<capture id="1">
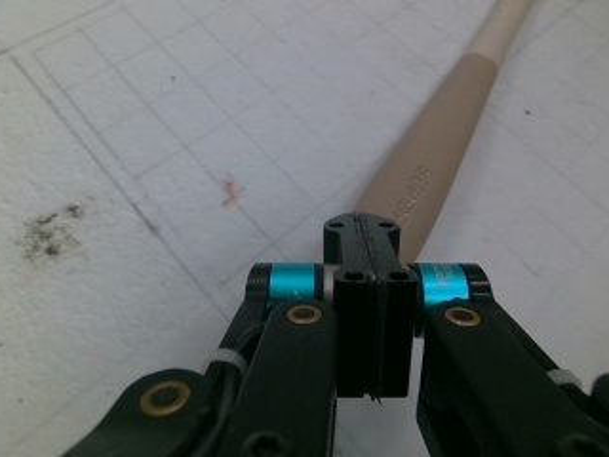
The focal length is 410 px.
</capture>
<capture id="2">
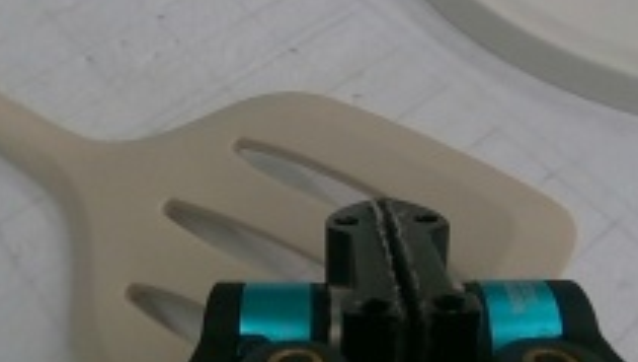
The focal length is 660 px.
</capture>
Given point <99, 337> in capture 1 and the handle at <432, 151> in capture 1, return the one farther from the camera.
the handle at <432, 151> in capture 1

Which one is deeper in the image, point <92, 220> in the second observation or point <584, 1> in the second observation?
point <584, 1> in the second observation

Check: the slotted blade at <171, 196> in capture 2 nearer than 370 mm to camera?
yes

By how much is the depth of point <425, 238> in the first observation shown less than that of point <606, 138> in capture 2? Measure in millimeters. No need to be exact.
56 mm

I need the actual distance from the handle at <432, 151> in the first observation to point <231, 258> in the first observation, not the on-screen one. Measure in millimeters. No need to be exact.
approximately 79 mm

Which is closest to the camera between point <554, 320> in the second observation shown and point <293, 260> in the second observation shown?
point <554, 320> in the second observation shown

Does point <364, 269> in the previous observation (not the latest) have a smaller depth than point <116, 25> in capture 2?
yes

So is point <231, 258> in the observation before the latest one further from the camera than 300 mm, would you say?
no

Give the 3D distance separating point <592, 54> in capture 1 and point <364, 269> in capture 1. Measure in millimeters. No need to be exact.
approximately 175 mm

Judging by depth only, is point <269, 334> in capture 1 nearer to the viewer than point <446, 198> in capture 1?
yes

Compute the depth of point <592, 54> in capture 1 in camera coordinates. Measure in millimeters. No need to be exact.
approximately 177 mm

